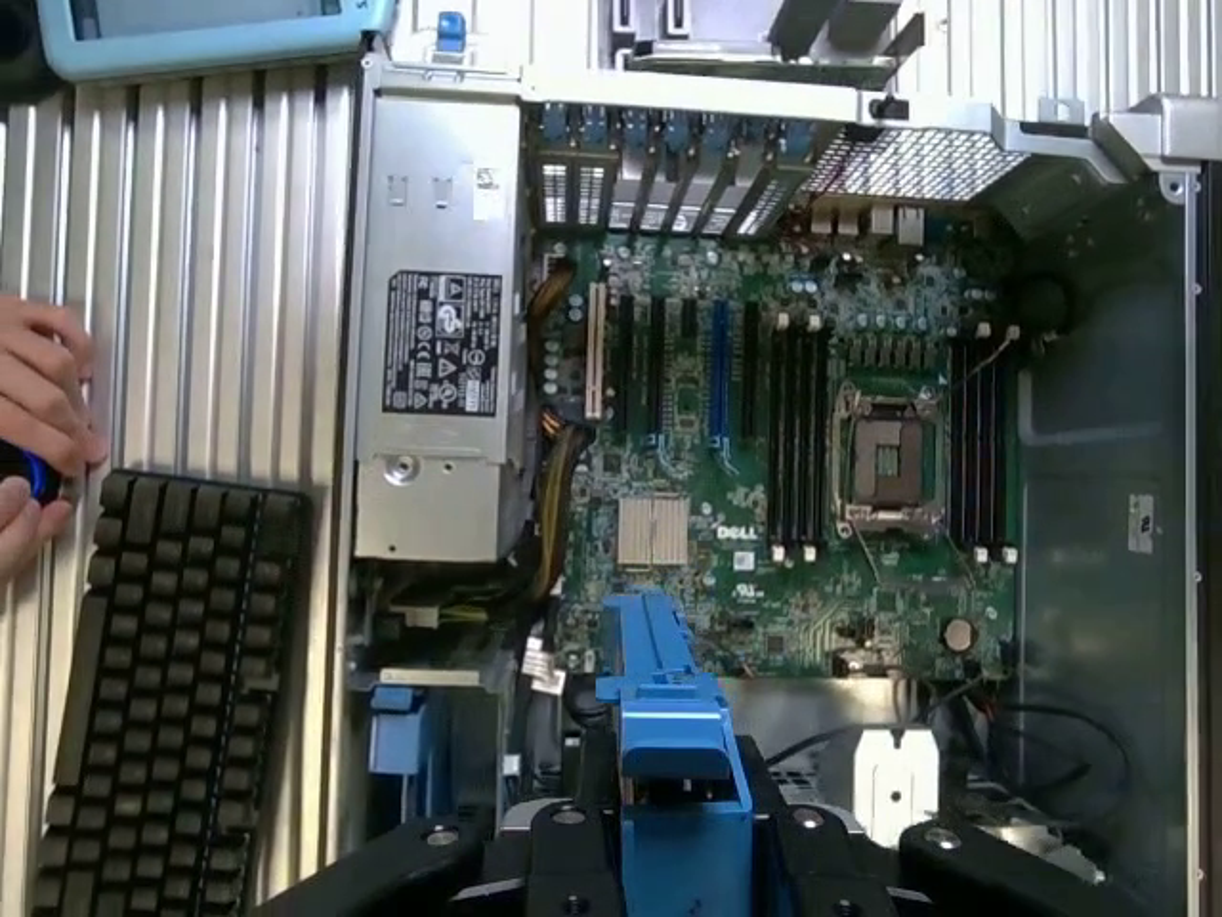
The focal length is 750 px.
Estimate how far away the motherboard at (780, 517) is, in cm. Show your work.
Actual size ≈ 28.4 cm
Opposite edges: (780, 243), (780, 675)
Size in the image = 675 − 243 = 432 px
Depth = focal length × actual size / size in the image = 750 × 28.4 / 432 = 49.3 cm
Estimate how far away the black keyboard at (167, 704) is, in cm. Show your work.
Actual size ≈ 12.2 cm
Opposite edges: (69, 687), (272, 723)
Size in the image = √((272 − 69)² + (723 − 687)²) = 206 px
Depth = focal length × actual size / size in the image = 750 × 12.2 / 206 = 44.4 cm
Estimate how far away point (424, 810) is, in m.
0.372
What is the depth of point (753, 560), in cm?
48.8
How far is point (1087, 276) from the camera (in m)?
0.442
